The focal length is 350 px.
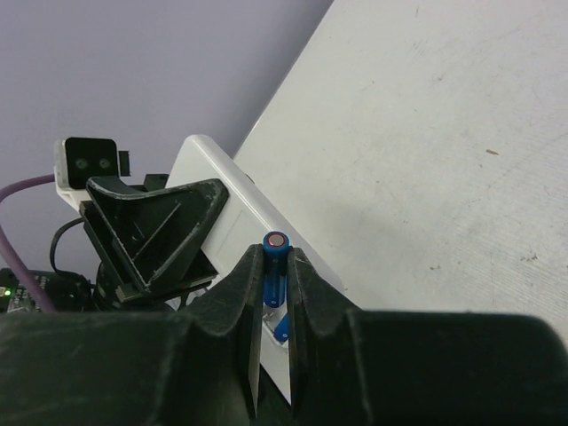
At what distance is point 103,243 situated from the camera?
0.775 feet

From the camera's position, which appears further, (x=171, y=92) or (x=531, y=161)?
(x=171, y=92)

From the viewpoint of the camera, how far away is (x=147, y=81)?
569 millimetres

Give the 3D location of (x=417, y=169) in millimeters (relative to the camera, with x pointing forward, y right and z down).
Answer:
(395, 154, -47)

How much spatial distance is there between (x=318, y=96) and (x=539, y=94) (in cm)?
30.2

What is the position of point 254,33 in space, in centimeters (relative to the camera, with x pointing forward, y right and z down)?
(63.6, -5.1, -32.7)

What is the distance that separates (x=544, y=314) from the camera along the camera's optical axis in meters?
0.275

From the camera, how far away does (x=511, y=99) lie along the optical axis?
13.97 inches

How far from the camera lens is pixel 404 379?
3.0 cm

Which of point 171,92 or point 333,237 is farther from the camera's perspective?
point 171,92

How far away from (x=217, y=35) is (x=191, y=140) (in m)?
0.478

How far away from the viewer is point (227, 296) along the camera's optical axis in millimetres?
90

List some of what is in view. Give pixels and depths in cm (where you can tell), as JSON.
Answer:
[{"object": "battery", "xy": [274, 267], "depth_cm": 13.8}, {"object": "purple cable", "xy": [25, 184]}]

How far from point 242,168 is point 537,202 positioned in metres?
0.436

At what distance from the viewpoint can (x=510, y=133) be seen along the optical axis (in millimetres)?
344

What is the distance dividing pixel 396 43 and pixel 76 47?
0.457 metres

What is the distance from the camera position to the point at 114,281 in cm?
23.0

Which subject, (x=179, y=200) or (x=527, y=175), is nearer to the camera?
(x=179, y=200)
